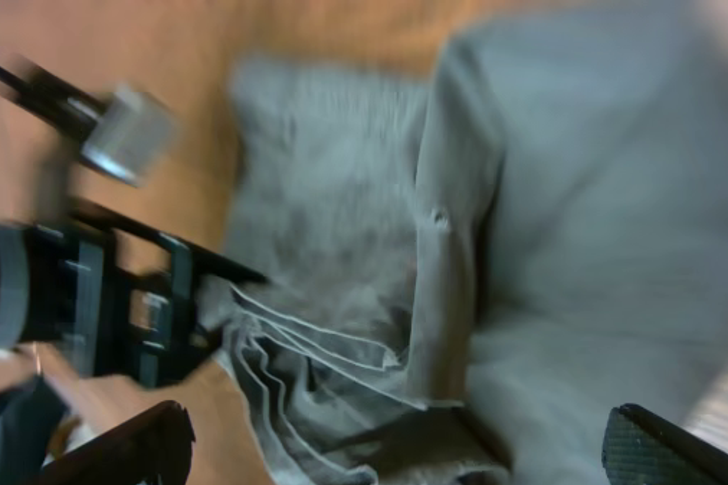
- Determine the displacement, expressed in the gripper frame, that brings the fingertips to the grey cloth seen at (597, 186).
- 8.1 centimeters to the right, 1.9 centimeters up and 11.3 centimeters forward.
